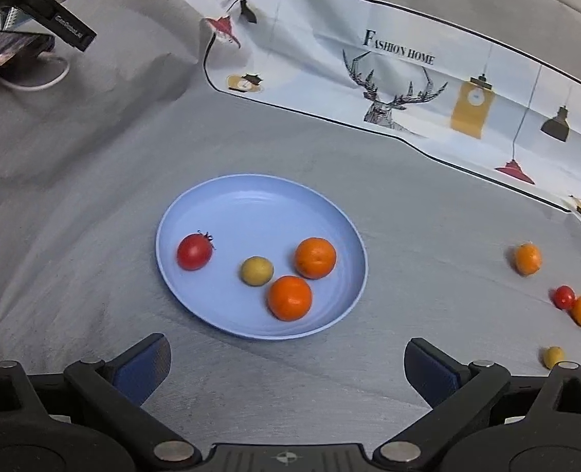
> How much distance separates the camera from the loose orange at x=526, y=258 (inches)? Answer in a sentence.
The loose orange at x=526, y=258 sits about 16.2 inches away.
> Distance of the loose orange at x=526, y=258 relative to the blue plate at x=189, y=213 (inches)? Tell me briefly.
Best guess: 15.6 inches.
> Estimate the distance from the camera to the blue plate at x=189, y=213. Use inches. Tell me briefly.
About 14.7 inches.
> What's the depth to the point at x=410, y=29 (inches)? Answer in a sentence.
It's roughly 21.9 inches from the lens.
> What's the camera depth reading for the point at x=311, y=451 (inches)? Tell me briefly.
Estimated at 2.2 inches.
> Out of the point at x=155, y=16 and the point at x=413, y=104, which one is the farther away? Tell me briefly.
The point at x=413, y=104.
